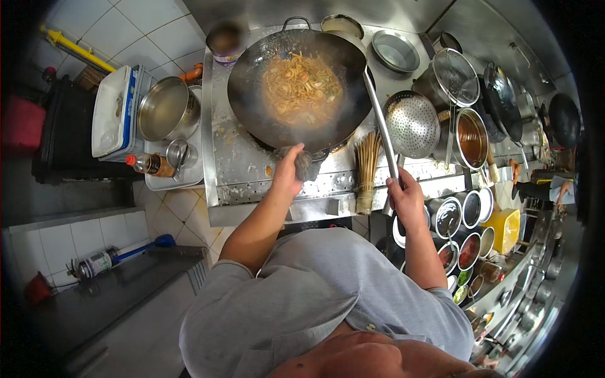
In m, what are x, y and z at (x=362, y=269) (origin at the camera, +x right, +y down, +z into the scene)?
(0.111, 0.146, 0.276)

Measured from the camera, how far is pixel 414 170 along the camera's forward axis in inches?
26.56

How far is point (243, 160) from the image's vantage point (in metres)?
0.693

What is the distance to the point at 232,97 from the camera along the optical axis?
1.704 feet

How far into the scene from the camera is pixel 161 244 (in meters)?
1.319

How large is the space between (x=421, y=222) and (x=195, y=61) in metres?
1.629

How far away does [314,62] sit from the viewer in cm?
58.9

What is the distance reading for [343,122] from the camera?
508 mm

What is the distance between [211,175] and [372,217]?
81.7 centimetres

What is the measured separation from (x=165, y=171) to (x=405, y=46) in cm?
119.8

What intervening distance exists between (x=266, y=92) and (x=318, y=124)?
202 mm

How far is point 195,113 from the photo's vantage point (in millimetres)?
669

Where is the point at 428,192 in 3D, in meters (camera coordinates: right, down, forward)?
(0.540, 0.051, 0.642)

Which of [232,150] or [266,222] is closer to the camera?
[266,222]

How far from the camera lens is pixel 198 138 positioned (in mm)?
730

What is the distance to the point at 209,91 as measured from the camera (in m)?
0.686

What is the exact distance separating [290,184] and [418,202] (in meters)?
0.292

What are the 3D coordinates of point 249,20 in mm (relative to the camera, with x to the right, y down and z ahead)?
(-218, -782, 693)

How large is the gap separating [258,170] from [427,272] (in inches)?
24.11
